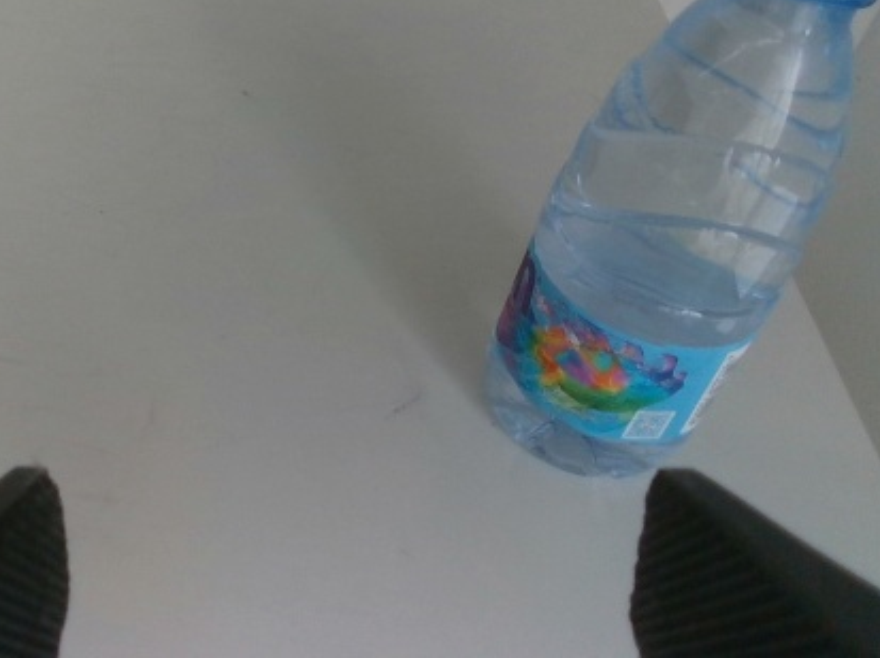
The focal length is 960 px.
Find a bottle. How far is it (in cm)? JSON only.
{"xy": [693, 186], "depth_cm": 22.8}
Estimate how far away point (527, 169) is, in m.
0.416
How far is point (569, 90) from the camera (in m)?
0.476
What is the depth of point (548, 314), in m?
0.263
